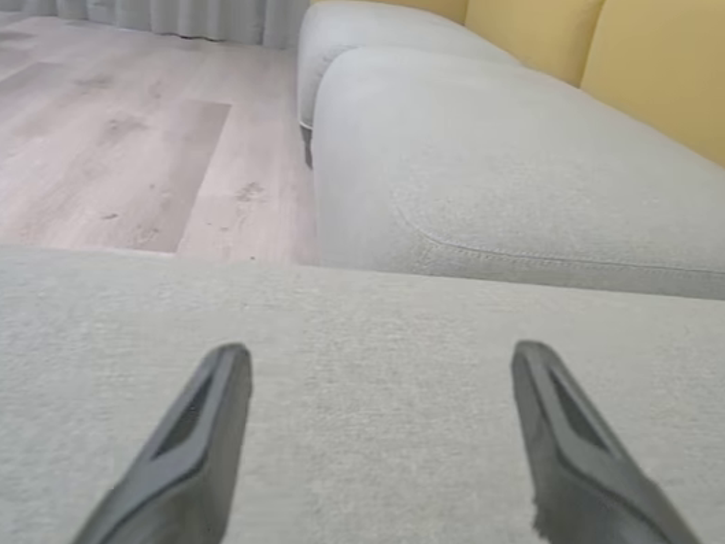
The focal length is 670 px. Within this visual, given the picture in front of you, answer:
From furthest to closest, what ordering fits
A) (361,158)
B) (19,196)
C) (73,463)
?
(19,196), (361,158), (73,463)

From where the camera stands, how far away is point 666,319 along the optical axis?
41.1 cm

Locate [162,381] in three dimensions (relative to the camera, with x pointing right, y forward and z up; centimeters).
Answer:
(-8.4, 28.1, -4.6)

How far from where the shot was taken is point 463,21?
2.662 metres

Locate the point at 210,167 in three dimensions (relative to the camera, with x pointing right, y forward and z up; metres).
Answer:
(-0.376, 1.685, 0.257)

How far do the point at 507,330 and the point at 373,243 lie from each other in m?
0.317

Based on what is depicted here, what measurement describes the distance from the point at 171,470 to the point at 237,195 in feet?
4.952

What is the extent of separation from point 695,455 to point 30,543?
0.253 metres

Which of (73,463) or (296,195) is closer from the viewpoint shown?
(73,463)

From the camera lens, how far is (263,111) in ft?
7.451

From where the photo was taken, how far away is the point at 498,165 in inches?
28.78

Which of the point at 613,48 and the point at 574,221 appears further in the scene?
the point at 613,48

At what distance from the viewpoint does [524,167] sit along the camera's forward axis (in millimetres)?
728

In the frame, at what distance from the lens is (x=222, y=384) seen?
0.092m

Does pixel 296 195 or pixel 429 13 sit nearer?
pixel 296 195

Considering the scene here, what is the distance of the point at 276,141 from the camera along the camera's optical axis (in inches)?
77.40

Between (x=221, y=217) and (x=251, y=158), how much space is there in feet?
1.436

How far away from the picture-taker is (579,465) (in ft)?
0.258

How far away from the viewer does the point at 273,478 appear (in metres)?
0.236

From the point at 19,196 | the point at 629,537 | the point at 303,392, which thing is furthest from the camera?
the point at 19,196

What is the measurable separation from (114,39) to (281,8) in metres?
0.857

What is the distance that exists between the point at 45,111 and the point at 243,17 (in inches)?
70.43

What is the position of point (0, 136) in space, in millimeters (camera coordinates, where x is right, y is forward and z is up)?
(-896, 1687, 336)
